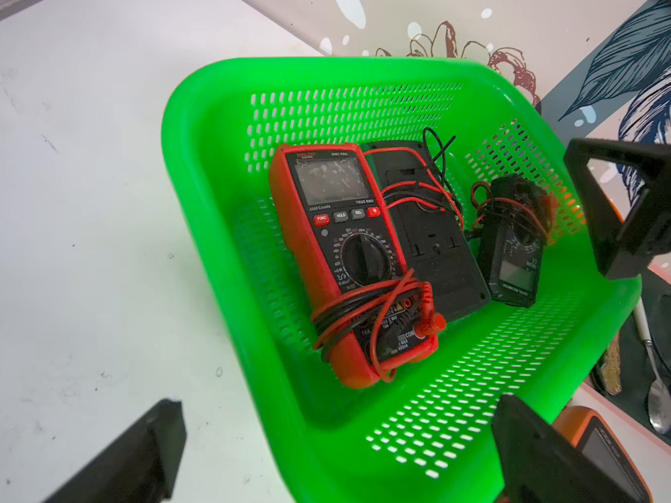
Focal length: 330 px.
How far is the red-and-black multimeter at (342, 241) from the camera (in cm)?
22.5
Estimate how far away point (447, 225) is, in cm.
31.1
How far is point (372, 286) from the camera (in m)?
0.21
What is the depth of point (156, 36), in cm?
32.1
